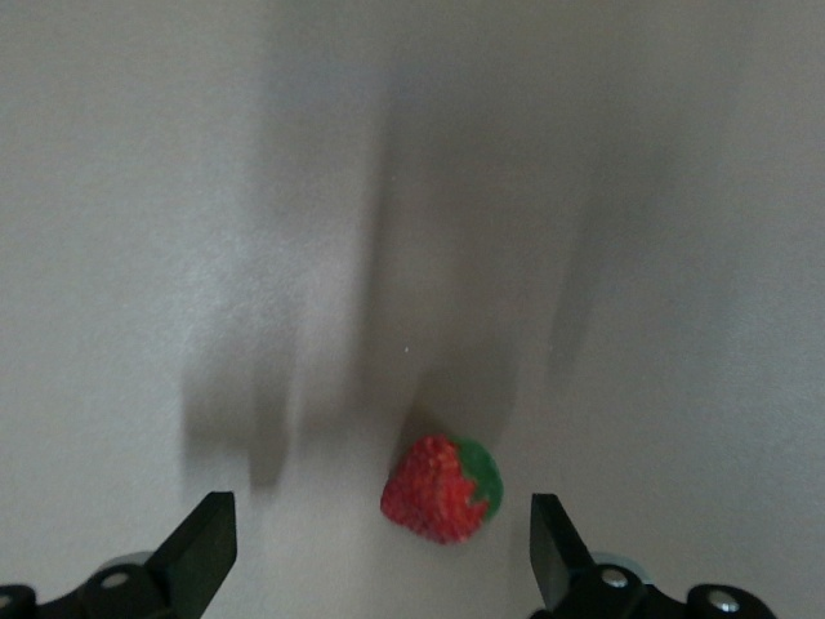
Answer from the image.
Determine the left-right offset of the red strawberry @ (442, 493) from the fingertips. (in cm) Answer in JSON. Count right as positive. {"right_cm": 1.9}
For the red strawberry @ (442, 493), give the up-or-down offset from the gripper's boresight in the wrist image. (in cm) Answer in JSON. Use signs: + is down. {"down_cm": -0.7}
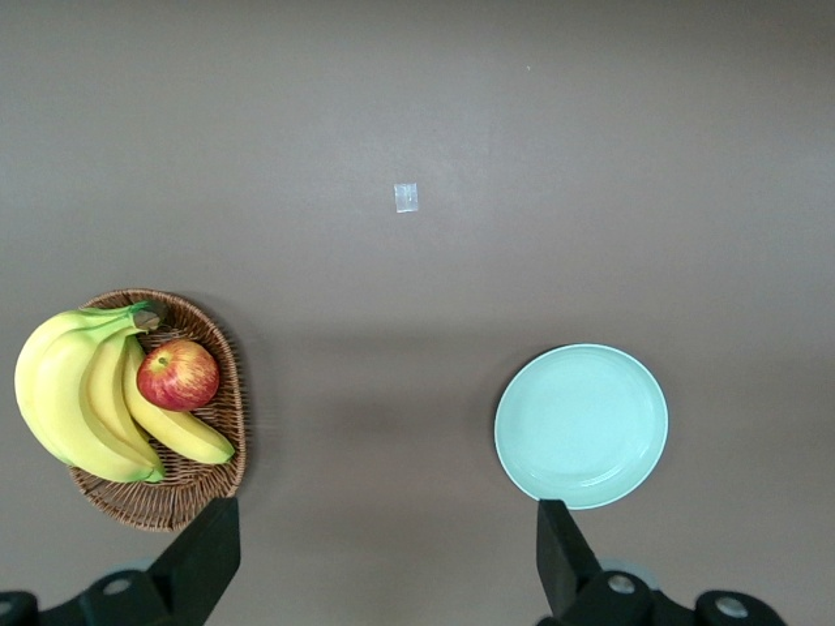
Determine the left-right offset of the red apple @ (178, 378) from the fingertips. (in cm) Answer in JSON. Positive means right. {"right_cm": -23.6}
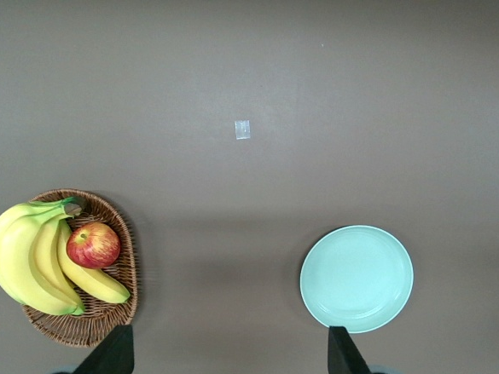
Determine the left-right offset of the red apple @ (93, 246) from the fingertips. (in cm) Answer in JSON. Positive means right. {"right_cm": -23.7}
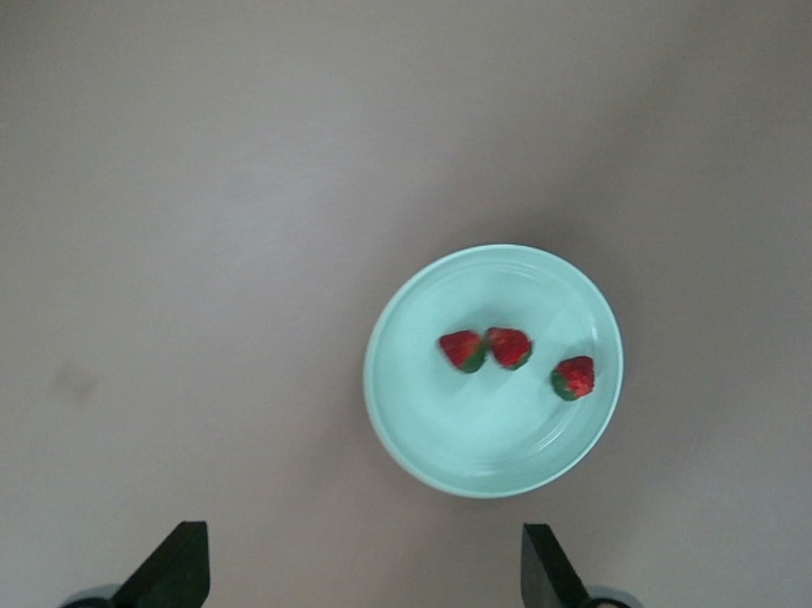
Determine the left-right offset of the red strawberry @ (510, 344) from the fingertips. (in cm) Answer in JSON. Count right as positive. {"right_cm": 9.3}
